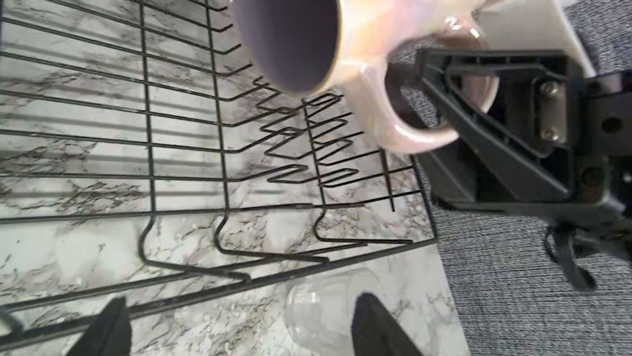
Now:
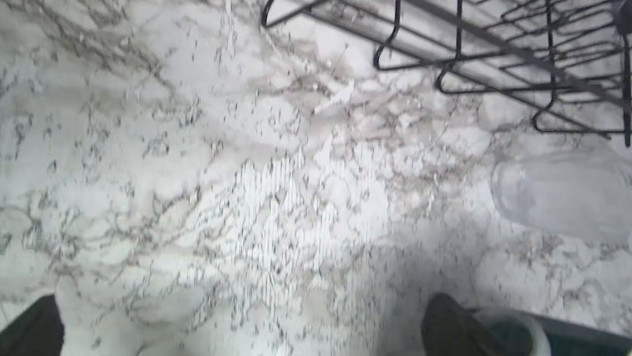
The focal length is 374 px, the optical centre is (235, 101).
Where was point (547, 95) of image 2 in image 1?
[320, 200]
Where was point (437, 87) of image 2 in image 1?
[215, 245]
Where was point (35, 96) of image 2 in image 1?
out of view
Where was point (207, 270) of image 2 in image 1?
out of view
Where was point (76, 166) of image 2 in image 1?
out of view
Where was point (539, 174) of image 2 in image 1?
[327, 279]
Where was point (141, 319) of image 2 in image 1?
out of view
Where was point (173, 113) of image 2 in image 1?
out of view
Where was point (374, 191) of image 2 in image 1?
out of view
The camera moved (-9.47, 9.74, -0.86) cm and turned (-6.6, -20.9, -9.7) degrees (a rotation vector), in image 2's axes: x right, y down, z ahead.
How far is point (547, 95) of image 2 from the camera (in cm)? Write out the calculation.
Match in image 1: (320, 200)
Lens distortion: small, but non-square pixels can throw off triangulation
Depth by eye ≈ 41.8 cm
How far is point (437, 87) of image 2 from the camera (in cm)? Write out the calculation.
Match in image 1: (215, 245)
Lens distortion: small, but non-square pixels can throw off triangulation
Depth by eye ≈ 34.1 cm
